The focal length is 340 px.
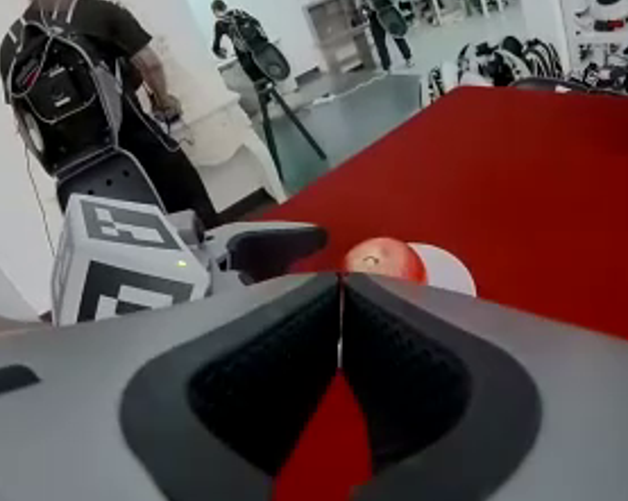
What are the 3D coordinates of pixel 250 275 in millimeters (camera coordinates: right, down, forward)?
(-53, 22, 303)

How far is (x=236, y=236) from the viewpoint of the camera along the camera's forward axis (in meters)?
0.282

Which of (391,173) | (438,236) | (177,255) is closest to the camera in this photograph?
(177,255)

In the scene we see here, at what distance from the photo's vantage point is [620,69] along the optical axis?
4.033ft

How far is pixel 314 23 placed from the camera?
397.6cm

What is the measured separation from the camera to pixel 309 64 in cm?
433.4

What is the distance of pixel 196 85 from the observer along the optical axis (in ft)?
5.623

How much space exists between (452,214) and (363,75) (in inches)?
153.51

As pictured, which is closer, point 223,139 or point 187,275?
point 187,275

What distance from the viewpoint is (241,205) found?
211.1 cm

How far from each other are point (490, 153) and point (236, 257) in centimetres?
38.6

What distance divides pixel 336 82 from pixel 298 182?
230.6 cm

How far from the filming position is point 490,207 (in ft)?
1.258

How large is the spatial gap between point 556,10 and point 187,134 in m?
2.206

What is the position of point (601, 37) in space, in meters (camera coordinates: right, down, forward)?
(1.690, -1.076, 1.303)

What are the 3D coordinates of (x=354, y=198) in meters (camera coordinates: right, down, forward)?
(0.062, -0.077, 0.521)

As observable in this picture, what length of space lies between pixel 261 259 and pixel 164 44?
1.809m

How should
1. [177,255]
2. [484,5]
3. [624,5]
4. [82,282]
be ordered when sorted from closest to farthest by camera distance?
[82,282] → [177,255] → [624,5] → [484,5]

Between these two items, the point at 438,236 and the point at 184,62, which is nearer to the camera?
the point at 438,236

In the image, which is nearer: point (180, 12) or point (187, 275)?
point (187, 275)

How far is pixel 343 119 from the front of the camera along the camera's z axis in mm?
2887

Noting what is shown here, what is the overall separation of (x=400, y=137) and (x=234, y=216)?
1.643 m

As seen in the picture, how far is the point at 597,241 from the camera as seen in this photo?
281 mm
